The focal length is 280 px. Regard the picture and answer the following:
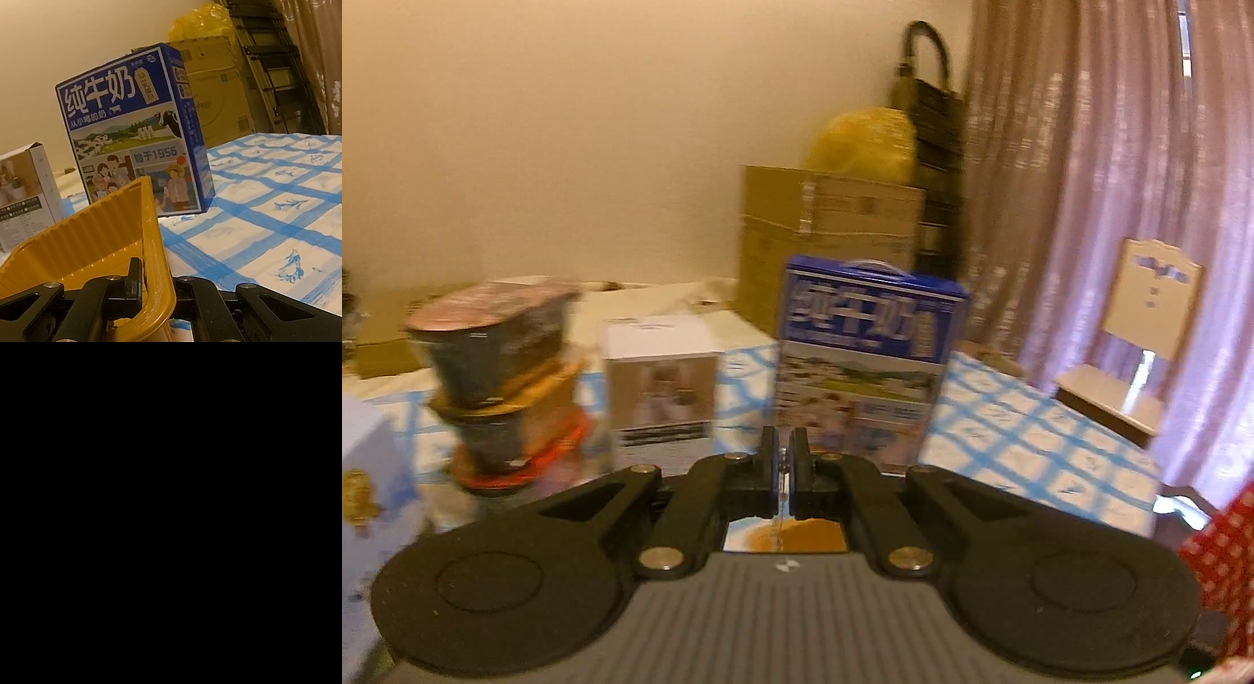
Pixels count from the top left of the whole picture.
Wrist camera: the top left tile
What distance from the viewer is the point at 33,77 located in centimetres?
117.9

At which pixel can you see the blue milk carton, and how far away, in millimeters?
(133, 133), 459 millimeters

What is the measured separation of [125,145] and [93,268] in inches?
9.04

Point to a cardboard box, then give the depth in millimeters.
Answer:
[216, 88], 965 millimeters

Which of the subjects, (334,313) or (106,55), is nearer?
(334,313)

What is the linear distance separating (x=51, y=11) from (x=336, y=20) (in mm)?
1551

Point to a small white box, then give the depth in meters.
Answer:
(17, 190), 0.475 meters

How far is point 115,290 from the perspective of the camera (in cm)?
8.9

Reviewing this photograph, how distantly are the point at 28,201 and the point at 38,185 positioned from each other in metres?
0.037

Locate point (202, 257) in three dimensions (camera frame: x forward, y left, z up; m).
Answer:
(0.320, -0.039, -0.101)

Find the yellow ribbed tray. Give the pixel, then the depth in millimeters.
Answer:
(88, 239), 309 millimeters

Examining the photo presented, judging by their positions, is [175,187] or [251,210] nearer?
[251,210]

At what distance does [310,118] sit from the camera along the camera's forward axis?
1.687 m

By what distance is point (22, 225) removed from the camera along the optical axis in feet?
1.590

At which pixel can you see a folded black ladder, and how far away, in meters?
(261,36), 1.542 meters

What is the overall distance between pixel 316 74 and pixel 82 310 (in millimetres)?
1906

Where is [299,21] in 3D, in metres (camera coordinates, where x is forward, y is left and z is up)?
(1.488, -0.832, 0.971)

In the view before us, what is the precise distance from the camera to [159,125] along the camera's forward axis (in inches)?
17.42

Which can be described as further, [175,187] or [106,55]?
[106,55]

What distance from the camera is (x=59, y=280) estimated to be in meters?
0.305

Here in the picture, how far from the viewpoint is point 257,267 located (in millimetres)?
268

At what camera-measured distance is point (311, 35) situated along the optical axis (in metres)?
1.458
